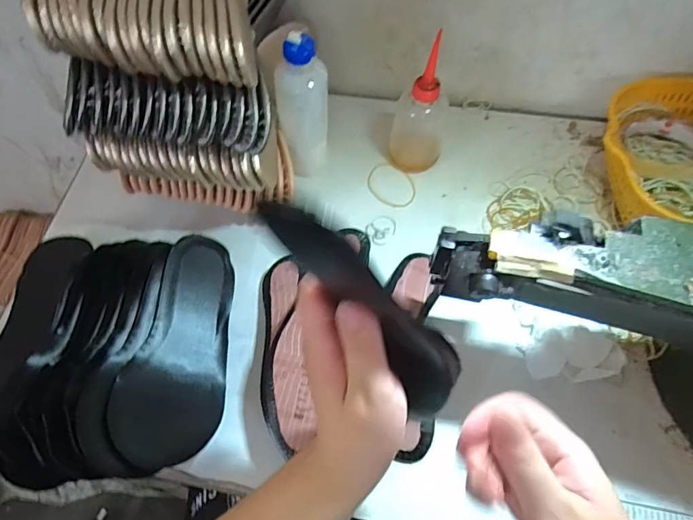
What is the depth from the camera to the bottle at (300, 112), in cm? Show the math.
Edges: (300, 30), (300, 176)
Physical size across the view ≈ 16.4 cm
Size in pixels = 176 − 30 = 146 px
Focal length ≈ 470 px
Depth = focal length × physical size ÷ size in pixels = 470 × 16.4 ÷ 146 = 52.8 cm
